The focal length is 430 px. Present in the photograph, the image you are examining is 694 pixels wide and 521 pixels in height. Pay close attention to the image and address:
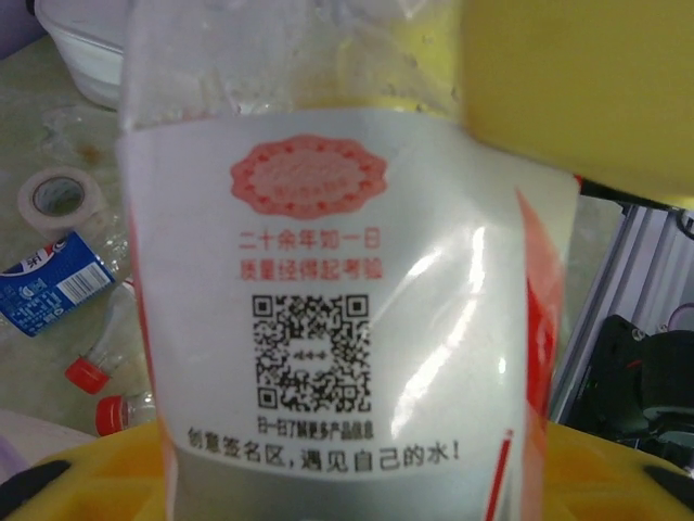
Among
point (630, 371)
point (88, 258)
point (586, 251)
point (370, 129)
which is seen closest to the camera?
point (370, 129)

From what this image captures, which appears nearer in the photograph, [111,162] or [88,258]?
[88,258]

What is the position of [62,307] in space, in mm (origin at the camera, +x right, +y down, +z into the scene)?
(-236, 39, 349)

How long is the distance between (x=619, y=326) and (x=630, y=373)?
9.4 centimetres

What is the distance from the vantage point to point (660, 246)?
1.856 feet

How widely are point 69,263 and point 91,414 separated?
5.08 inches

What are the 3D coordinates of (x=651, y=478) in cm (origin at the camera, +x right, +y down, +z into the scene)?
(4.6, 3.3, 6.4)

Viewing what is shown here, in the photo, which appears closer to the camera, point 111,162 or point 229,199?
point 229,199

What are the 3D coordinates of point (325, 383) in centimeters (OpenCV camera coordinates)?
(-0.3, 1.5, 5.3)

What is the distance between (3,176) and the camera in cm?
42.3

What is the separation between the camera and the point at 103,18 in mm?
406

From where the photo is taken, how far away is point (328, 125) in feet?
0.17

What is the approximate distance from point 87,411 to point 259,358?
1.270 feet

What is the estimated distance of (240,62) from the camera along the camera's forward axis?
54mm

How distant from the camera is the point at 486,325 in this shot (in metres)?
0.06

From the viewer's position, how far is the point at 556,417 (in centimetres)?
44.4

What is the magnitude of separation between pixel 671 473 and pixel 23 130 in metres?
0.57

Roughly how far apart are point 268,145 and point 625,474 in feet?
0.24

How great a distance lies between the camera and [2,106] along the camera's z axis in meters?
0.45

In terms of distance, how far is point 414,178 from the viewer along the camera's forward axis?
5.2 cm

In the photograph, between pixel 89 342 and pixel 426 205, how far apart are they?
1.366 feet

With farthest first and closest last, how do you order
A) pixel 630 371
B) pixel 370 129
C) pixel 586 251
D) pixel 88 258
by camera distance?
pixel 586 251 > pixel 630 371 > pixel 88 258 > pixel 370 129

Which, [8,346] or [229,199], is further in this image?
[8,346]
